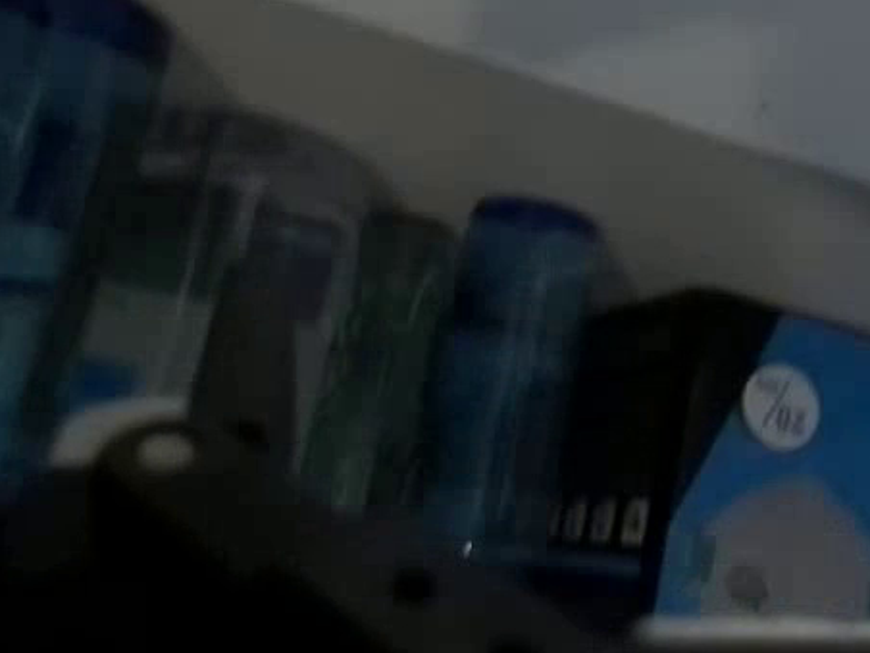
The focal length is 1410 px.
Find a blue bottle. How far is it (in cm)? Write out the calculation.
Location: (534, 253)
Opposite edges: (439, 364), (567, 391)
Apparent size = √((567 - 439)² + (391 - 364)²) = 131 px
True size ≈ 3.0 cm
Depth = focal length · true size / apparent size = 1410 · 3.0 / 131 = 32.3 cm
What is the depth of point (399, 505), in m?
0.324
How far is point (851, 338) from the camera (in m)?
0.370
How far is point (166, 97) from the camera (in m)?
0.309
